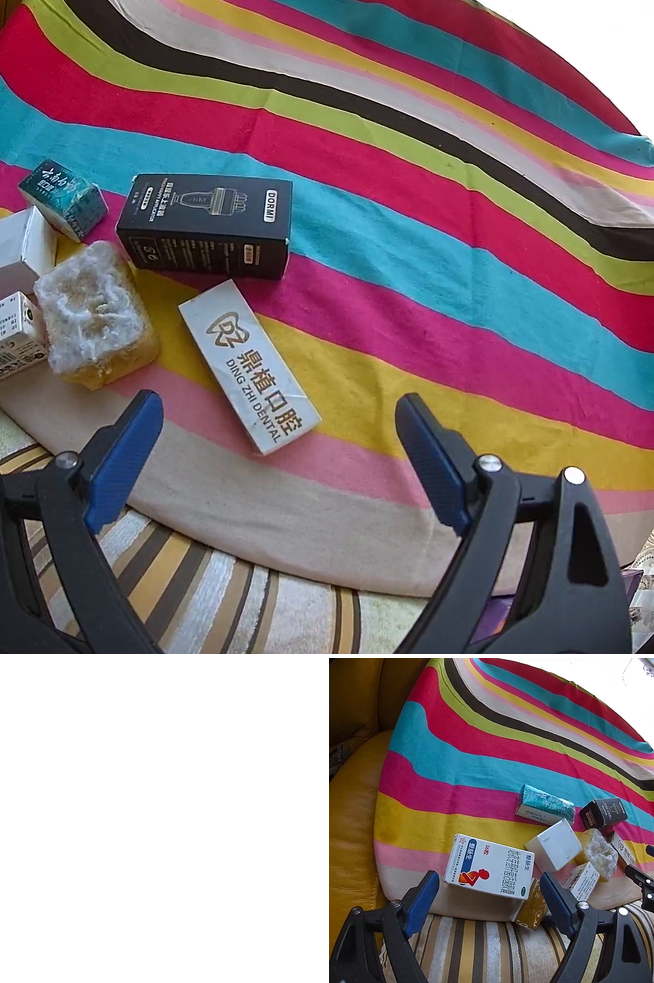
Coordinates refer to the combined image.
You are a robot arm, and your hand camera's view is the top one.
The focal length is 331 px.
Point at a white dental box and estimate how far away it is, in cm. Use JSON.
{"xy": [248, 365], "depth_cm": 14.1}
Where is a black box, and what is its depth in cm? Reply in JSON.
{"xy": [211, 226], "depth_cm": 14.2}
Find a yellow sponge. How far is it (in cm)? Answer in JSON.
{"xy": [93, 312], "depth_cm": 12.9}
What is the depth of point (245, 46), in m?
0.304
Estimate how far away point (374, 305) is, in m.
0.177
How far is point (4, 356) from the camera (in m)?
0.123
